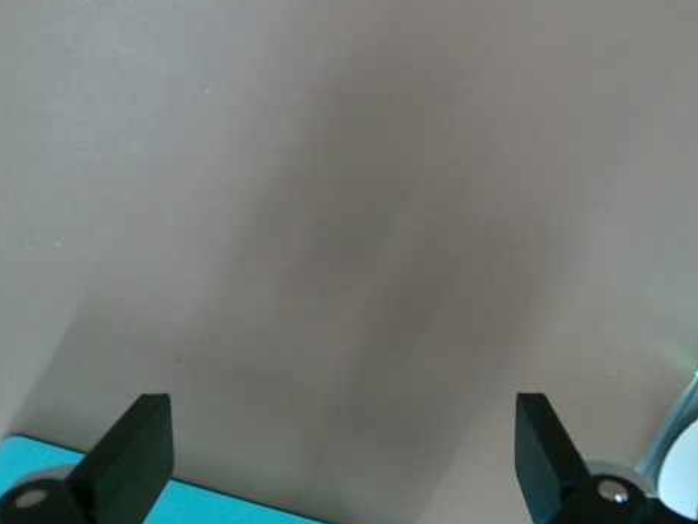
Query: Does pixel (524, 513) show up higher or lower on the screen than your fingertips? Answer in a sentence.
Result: In the photo, pixel (524, 513) appears lower than the fingertips.
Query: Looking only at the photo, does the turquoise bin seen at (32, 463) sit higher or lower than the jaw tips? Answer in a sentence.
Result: The turquoise bin seen at (32, 463) is lower in the photo.
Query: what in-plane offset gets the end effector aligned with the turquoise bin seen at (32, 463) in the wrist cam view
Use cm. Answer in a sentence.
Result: To face the turquoise bin seen at (32, 463) head-on, the hand should translate 23.1 centimeters left and 15.0 centimeters down.
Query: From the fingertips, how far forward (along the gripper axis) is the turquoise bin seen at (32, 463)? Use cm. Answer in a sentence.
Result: In the gripper's forward direction, the gap from the tips to the turquoise bin seen at (32, 463) measures 22.0 centimeters.
